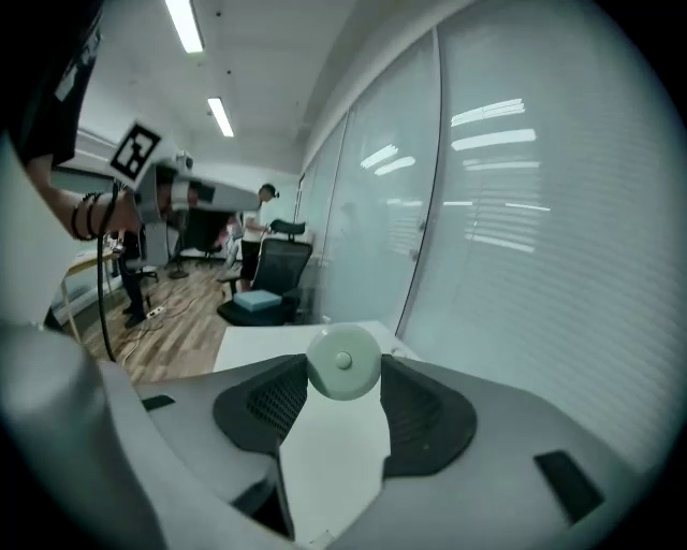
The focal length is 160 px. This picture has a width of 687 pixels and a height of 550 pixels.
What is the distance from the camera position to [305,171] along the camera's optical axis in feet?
10.621

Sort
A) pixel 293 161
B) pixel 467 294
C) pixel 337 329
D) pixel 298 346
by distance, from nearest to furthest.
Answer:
pixel 337 329, pixel 467 294, pixel 298 346, pixel 293 161

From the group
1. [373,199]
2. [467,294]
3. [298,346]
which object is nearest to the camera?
[467,294]

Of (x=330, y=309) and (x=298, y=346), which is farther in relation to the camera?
(x=330, y=309)

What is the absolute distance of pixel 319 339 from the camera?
3.77 inches

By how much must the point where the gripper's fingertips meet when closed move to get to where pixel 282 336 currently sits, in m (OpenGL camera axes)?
(-0.198, -0.148, -0.391)

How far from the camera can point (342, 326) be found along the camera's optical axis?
98 millimetres

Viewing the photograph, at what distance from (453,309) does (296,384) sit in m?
0.505

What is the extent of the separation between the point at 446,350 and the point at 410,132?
0.891 m

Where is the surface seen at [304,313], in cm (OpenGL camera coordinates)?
(-54.6, -50.0, -211.1)

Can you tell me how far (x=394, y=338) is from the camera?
1.938ft

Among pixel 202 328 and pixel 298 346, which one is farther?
pixel 202 328

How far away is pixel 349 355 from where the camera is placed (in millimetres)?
94

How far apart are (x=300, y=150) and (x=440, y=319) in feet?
15.405

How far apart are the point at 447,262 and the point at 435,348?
285mm

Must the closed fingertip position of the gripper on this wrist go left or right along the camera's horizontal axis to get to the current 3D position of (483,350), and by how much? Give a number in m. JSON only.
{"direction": "right", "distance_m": 0.378}

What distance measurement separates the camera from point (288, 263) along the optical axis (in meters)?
1.433

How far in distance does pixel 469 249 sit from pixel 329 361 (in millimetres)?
492

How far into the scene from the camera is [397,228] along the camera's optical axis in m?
0.660

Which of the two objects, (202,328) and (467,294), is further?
(202,328)

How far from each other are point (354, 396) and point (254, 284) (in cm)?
157.6

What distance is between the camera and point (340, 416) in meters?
0.279

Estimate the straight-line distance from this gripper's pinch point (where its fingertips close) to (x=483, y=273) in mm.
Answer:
458

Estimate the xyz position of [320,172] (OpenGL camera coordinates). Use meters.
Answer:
(-0.328, 1.376, -1.935)

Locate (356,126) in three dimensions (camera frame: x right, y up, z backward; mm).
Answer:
(96, 1219, -1044)

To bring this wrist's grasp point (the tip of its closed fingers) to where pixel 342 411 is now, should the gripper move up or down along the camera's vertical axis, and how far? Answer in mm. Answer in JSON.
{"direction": "down", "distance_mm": 240}

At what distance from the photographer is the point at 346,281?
42.45 inches
